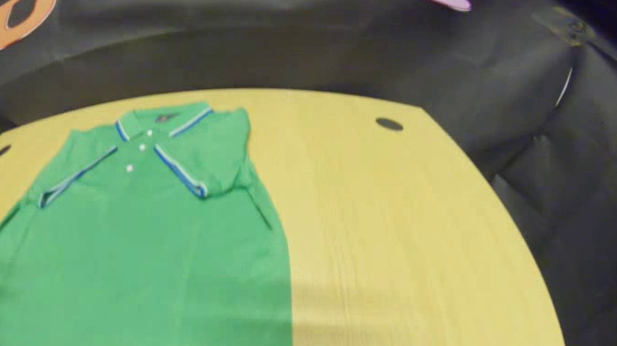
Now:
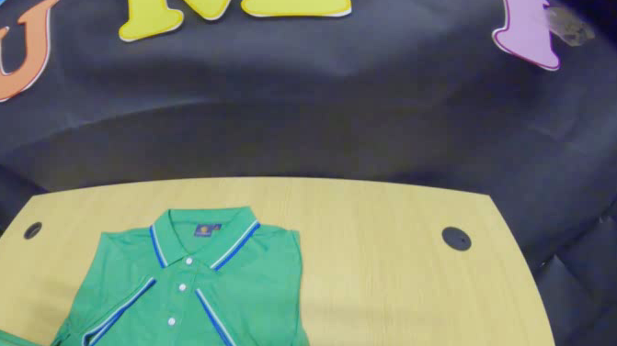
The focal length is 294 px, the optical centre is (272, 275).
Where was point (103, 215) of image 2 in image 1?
[72, 126]
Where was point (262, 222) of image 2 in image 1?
[216, 109]
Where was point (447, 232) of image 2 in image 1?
[382, 121]
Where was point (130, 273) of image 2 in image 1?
[94, 149]
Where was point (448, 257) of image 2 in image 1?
[386, 137]
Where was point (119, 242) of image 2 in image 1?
[86, 134]
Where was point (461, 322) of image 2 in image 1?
[402, 170]
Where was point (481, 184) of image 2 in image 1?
[413, 97]
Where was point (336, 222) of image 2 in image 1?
[280, 111]
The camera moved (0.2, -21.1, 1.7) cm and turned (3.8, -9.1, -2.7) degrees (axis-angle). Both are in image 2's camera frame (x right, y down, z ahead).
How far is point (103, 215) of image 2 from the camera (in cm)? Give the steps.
Match in image 1: (72, 126)
Lens distortion: too large to triangulate
Depth ≈ 49.9 cm
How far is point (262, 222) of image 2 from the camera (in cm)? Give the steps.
Match in image 1: (216, 109)
Lens distortion: too large to triangulate
Depth ≈ 46.5 cm
